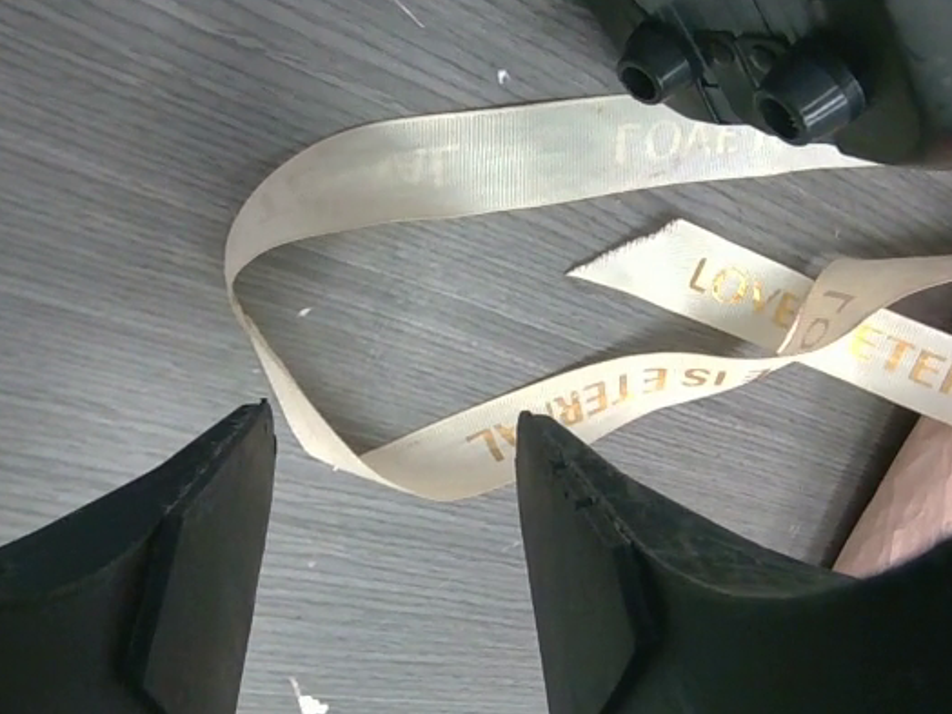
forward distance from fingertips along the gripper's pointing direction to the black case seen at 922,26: 1.9 centimetres
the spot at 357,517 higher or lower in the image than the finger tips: lower
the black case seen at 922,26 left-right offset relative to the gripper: 7.5 centimetres right
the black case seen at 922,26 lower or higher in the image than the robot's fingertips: higher
